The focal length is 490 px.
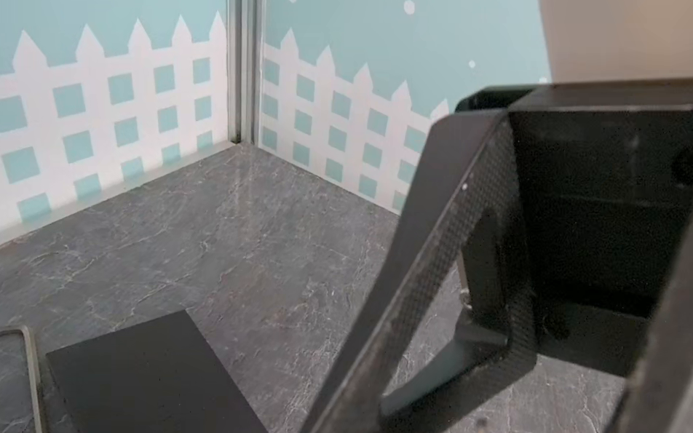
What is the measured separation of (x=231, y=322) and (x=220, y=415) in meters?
0.125

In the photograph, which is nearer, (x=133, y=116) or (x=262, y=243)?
(x=262, y=243)

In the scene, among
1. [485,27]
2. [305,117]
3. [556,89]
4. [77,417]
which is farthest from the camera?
[305,117]

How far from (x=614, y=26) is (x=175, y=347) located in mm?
420

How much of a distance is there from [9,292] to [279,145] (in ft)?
1.385

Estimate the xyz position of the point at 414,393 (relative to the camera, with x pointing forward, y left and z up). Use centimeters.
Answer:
(9.8, -1.4, -3.4)

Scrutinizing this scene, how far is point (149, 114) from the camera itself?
0.718 m

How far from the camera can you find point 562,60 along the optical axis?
0.112 metres

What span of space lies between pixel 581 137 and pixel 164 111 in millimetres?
699

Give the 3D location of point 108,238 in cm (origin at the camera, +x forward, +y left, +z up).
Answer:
(58.7, 23.4, -2.7)

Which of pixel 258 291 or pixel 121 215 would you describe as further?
pixel 121 215

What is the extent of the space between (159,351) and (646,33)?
1.404 ft

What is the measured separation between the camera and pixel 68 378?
1.353 feet

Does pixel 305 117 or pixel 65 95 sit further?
pixel 305 117

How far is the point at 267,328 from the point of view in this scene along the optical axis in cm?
50.8

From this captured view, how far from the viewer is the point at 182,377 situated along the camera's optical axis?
42.1 cm

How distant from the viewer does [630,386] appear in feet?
0.174

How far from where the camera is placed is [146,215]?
631mm

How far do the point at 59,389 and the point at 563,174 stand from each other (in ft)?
1.362

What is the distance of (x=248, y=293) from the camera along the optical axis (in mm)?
544

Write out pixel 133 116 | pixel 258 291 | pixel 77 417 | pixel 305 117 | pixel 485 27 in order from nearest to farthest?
pixel 77 417, pixel 258 291, pixel 485 27, pixel 133 116, pixel 305 117

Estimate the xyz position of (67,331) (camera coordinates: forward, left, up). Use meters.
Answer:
(0.481, 0.227, -0.096)

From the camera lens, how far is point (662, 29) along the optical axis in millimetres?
92
